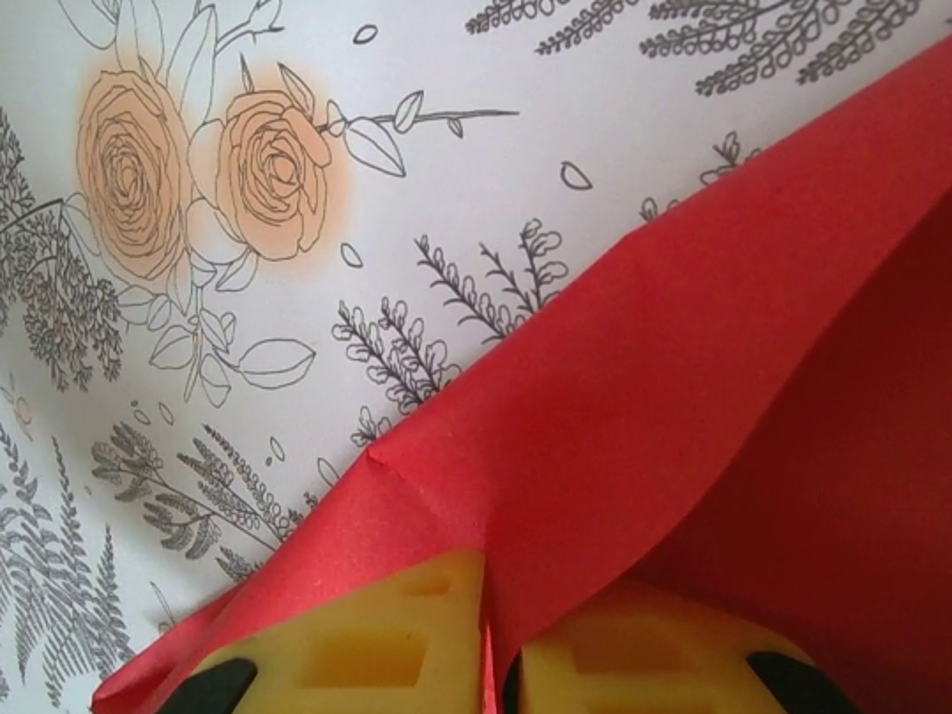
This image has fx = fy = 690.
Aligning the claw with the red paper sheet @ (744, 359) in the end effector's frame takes two centimetres to the right and four centimetres up.
